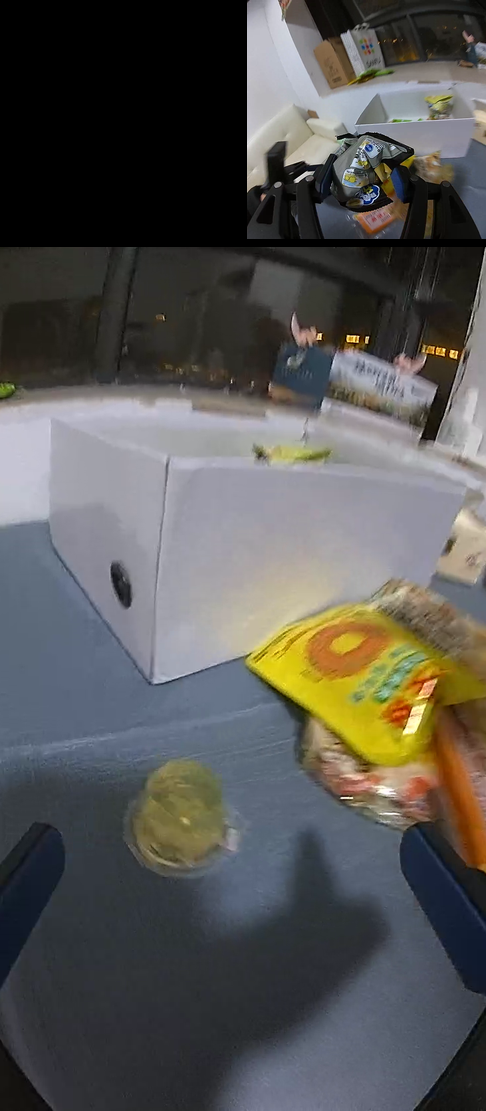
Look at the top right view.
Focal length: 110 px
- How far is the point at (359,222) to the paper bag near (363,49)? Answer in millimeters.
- They're about 952 mm apart.
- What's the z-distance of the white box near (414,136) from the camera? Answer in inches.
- Approximately 9.0 in.
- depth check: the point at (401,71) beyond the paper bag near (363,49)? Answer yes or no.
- No
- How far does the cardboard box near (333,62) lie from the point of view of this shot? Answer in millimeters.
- I'd say 747 mm.
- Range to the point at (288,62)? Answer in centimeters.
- The point at (288,62) sits about 84.6 cm away.
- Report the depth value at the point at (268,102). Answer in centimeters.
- Depth: 92.3 cm.
